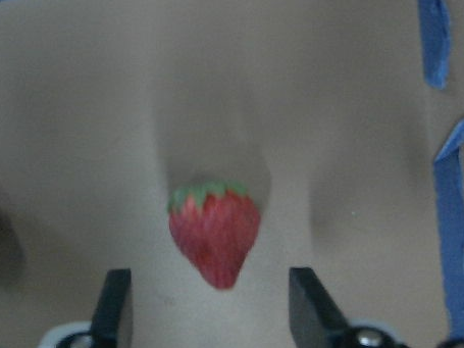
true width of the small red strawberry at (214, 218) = 3 centimeters
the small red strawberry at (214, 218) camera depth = 17 centimeters
